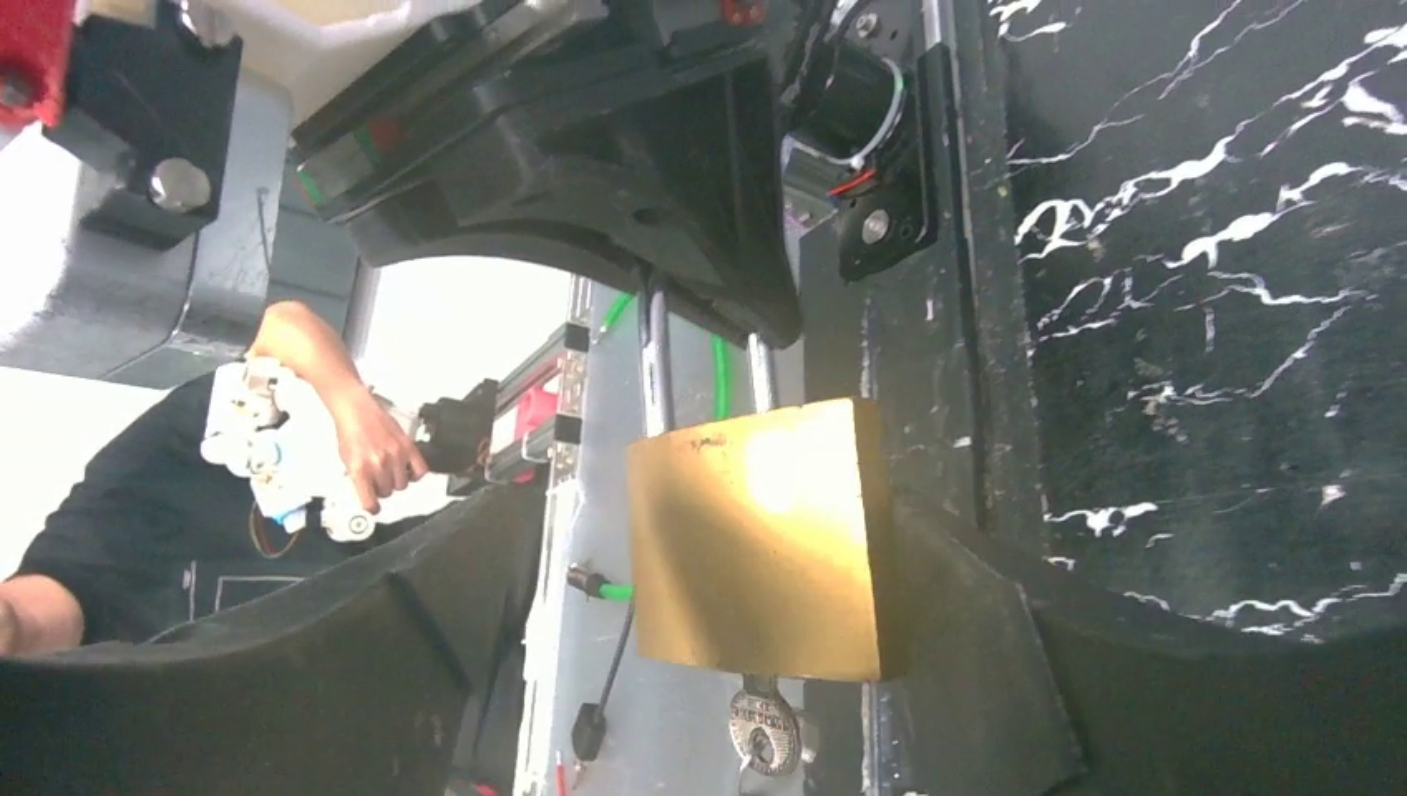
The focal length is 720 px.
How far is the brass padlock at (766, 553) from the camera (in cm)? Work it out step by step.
Physical size ≈ 5.0 cm
Opposite edges: (757, 415), (775, 675)
Apparent size = √((775 − 757)² + (675 − 415)²) = 261 px
Distance from the camera = focal length × physical size / apparent size = 720 × 5.0 / 261 = 13.8 cm
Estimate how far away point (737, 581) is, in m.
0.14
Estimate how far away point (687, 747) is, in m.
0.49
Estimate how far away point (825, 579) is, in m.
0.13
